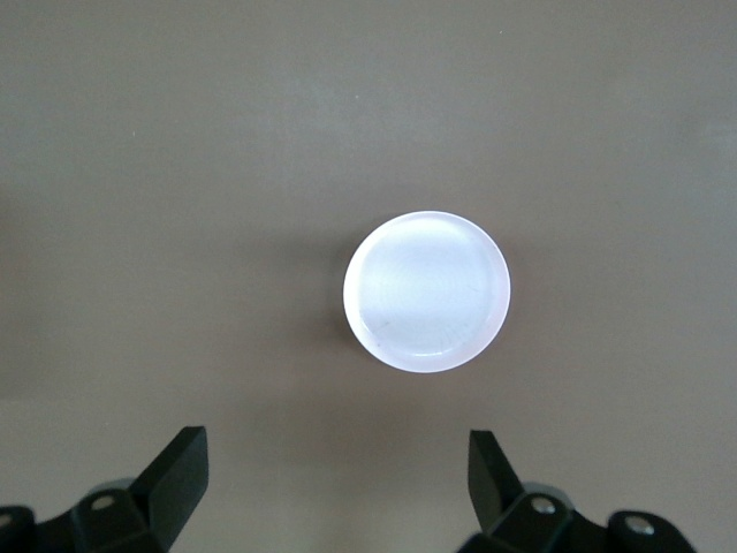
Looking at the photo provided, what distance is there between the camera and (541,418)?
1.795 feet

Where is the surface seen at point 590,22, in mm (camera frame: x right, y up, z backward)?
(225, 264, -455)

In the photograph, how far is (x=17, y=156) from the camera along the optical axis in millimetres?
478

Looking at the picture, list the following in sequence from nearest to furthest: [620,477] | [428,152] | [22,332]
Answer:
[428,152]
[22,332]
[620,477]

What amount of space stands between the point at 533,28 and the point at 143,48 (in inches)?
15.91

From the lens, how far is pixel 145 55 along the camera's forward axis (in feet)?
1.50

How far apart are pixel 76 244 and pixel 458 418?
1.609 feet

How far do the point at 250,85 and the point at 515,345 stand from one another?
1.358ft

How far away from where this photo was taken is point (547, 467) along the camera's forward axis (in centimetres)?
56.1

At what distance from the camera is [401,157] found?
48.2 centimetres

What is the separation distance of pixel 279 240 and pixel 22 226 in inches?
11.33

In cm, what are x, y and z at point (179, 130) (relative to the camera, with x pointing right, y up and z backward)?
(-20.6, 15.8, -47.4)

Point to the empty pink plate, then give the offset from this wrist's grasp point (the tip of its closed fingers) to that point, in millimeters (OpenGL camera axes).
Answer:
(426,290), offset (74, 45, -347)

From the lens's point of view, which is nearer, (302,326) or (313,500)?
(302,326)

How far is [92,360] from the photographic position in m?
0.53

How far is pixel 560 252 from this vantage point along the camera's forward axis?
1.656ft

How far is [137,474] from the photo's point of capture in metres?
0.56

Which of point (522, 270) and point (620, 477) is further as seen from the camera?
point (620, 477)
